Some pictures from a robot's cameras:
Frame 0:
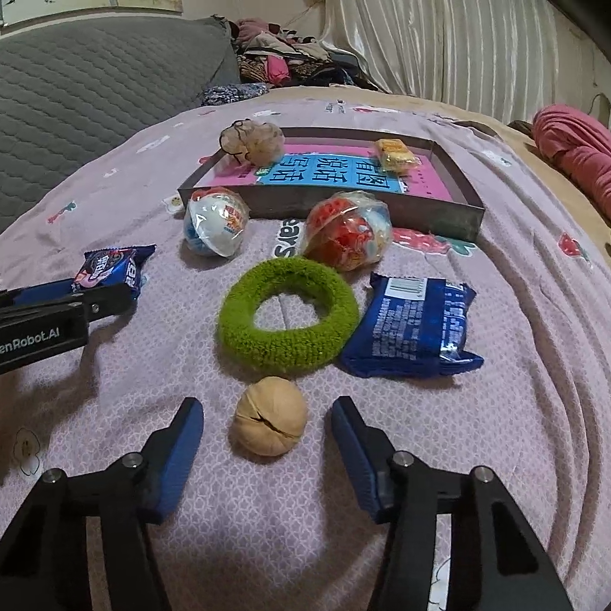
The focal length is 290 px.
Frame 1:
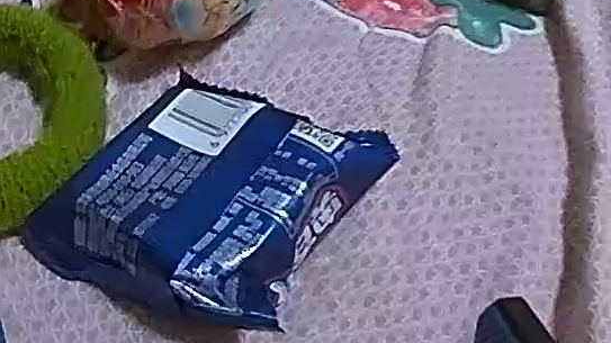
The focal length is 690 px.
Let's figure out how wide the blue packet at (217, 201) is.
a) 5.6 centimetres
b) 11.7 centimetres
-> a)
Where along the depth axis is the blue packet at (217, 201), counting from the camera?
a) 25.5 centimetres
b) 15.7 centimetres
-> b)
